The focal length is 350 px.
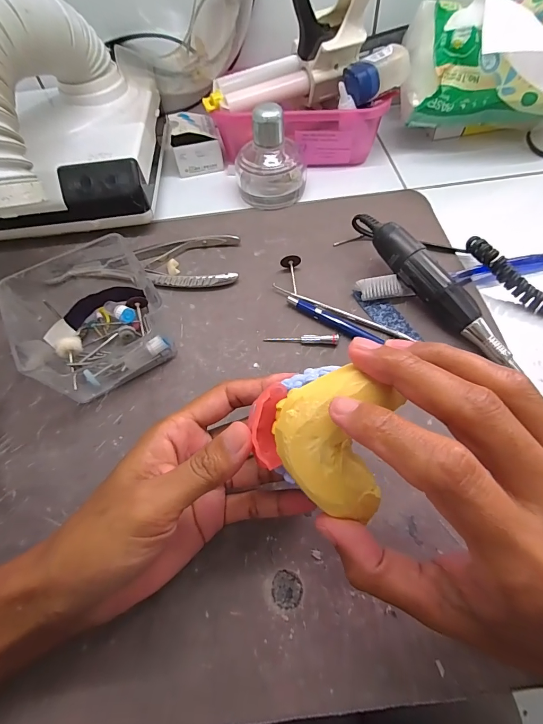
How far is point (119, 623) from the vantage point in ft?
0.643

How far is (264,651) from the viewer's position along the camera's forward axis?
186 mm

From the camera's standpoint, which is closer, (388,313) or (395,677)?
(395,677)

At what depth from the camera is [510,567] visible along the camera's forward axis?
4.03 inches

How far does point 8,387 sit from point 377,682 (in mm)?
318

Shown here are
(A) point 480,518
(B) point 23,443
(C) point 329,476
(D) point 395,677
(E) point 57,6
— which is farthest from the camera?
(E) point 57,6

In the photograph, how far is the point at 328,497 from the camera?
0.148 metres

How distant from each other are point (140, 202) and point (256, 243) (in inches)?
4.66

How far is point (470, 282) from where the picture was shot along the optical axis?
0.305m

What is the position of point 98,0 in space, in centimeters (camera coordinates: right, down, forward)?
(-21.3, -44.6, 43.2)

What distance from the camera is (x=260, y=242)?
34.9 cm

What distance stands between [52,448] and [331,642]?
0.715ft

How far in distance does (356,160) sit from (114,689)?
0.495 meters

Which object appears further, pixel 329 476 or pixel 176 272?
pixel 176 272

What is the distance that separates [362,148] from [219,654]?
1.541ft

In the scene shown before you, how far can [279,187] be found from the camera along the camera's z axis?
14.72 inches

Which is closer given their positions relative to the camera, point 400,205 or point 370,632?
point 370,632

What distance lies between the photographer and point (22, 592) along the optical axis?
0.155 metres

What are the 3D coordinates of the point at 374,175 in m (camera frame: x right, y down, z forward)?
(0.118, -0.215, 0.403)

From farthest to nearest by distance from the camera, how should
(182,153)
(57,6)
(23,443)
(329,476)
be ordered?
(182,153)
(57,6)
(23,443)
(329,476)

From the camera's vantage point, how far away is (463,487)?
10.3cm

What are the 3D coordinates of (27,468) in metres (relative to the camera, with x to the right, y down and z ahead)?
(-0.170, 0.074, 0.244)

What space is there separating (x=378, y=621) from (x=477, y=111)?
47.9cm
